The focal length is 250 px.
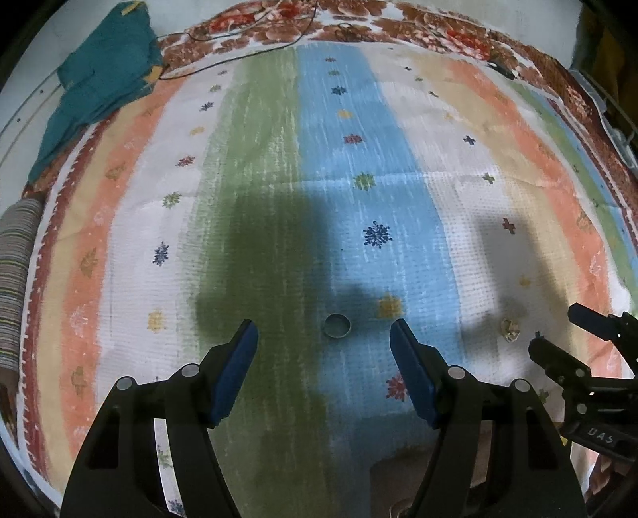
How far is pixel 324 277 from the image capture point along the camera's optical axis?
18.1 cm

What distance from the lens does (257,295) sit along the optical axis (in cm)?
17.5

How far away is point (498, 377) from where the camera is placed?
0.146 metres

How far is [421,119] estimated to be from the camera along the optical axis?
0.817 ft

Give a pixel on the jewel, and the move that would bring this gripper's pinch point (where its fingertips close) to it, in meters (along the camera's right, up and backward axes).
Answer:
[510,330], offset (0.161, -0.023, -0.028)

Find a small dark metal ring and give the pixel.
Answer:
(337, 326)

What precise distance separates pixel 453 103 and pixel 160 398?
1.442 ft

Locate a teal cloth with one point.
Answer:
[100, 84]

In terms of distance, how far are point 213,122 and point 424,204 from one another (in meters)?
0.271

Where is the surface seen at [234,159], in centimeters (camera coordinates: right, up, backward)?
(-9.2, 10.7, -22.7)

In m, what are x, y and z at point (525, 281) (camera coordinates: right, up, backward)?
(0.191, -0.017, -0.172)

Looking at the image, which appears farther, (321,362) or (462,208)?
(462,208)

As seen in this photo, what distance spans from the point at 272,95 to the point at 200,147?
0.125m

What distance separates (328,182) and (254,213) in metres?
0.072

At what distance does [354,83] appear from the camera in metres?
0.283

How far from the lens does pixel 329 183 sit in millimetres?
213

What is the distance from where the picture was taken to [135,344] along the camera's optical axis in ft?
0.508

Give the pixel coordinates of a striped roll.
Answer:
(16, 279)

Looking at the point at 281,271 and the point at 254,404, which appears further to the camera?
the point at 281,271

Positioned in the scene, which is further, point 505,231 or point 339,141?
point 339,141

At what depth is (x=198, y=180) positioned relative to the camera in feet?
0.711
